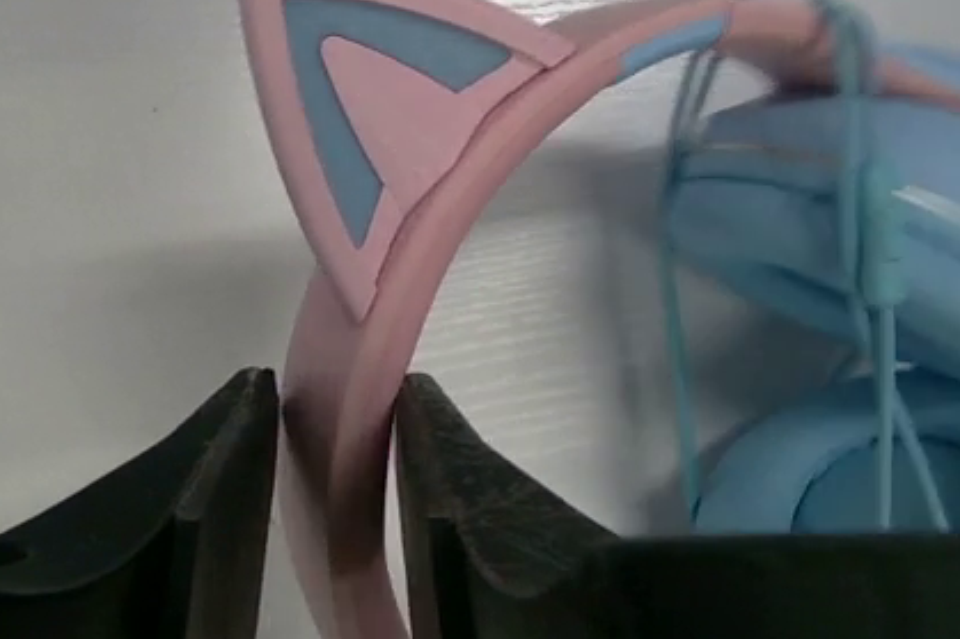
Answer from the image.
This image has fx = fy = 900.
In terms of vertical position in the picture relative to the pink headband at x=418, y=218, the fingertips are further down.
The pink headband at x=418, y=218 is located 3.8 centimetres from the end effector's fingertips.
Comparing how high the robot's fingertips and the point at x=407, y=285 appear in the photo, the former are lower.
